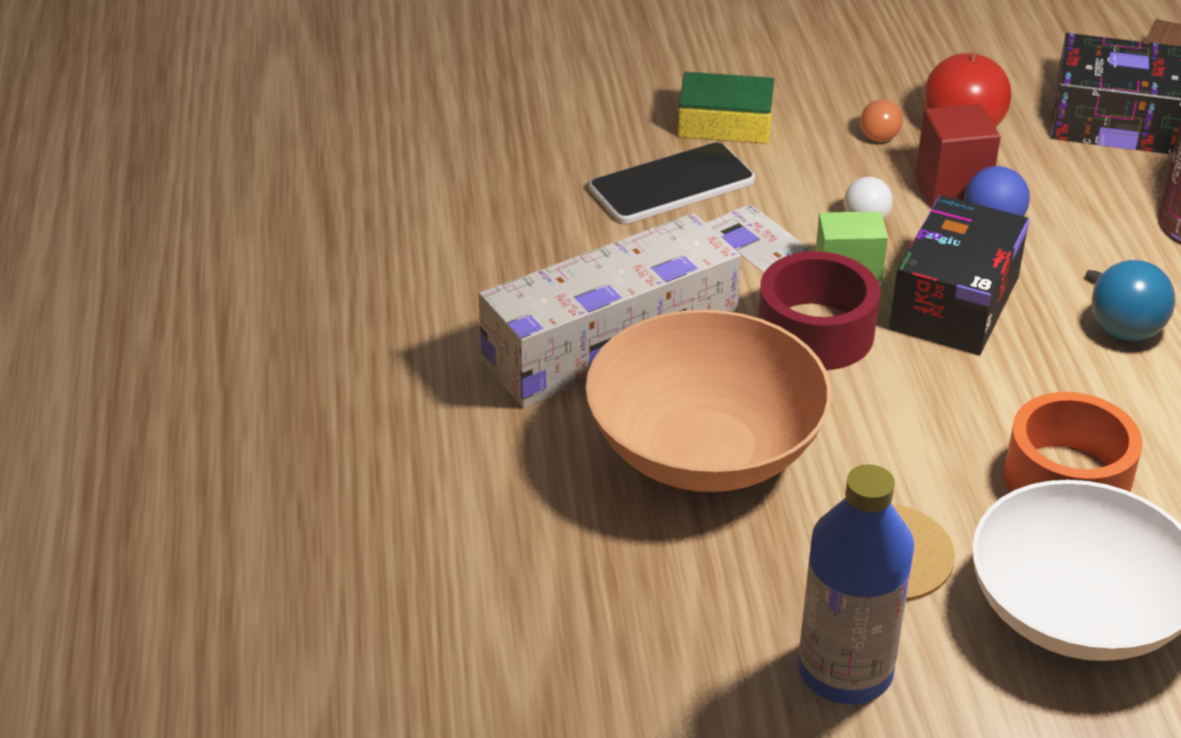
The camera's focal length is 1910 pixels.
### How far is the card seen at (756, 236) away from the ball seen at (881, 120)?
19 cm.

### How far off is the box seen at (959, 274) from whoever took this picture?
154 cm.

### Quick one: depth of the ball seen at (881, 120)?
177 cm.

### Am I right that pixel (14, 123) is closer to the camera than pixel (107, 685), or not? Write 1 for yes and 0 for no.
0

